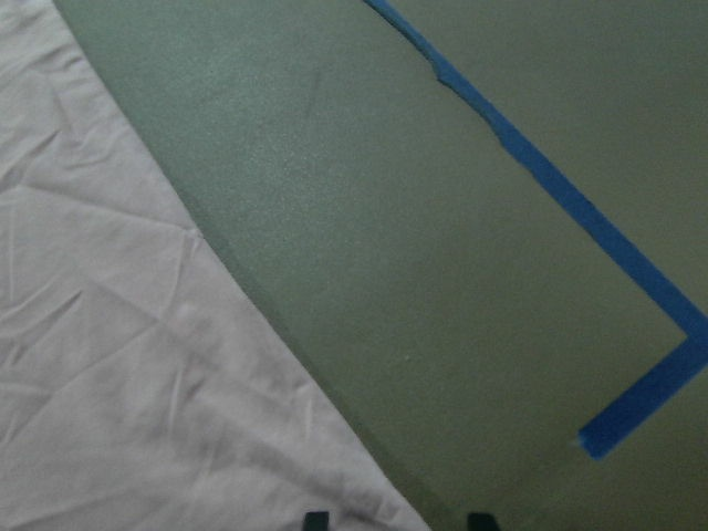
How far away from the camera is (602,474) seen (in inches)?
6.23

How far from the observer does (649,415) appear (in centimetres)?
16.5

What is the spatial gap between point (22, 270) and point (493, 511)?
0.183 metres

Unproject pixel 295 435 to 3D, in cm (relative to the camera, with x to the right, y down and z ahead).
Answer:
(-1.9, 5.5, 16.4)

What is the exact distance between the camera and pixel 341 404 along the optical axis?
0.552ft

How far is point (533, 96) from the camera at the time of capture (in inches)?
8.46

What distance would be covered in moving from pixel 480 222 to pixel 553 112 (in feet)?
0.202

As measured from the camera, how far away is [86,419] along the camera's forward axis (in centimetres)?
16.7

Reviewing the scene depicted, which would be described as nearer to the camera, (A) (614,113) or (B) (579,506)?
(B) (579,506)

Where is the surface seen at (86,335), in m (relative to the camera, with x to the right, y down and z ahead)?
(-0.094, 0.025, 0.178)

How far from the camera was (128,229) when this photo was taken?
0.193m

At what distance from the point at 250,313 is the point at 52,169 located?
10.4cm

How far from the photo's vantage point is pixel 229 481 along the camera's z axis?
0.159m

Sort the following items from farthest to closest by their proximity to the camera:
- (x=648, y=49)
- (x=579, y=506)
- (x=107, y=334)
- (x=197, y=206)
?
(x=648, y=49), (x=197, y=206), (x=107, y=334), (x=579, y=506)

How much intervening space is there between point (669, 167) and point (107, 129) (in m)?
0.227

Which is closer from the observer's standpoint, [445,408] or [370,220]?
[445,408]

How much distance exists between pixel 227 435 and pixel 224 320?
3.9 centimetres

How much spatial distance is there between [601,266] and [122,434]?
17.4cm

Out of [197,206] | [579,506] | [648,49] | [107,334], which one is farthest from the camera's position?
[648,49]

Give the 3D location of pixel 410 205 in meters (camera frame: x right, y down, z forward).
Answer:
(0.021, -0.023, 0.196)

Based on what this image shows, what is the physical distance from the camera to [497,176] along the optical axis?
0.657ft

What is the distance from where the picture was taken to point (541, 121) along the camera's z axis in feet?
0.689

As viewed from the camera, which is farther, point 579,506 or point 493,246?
point 493,246
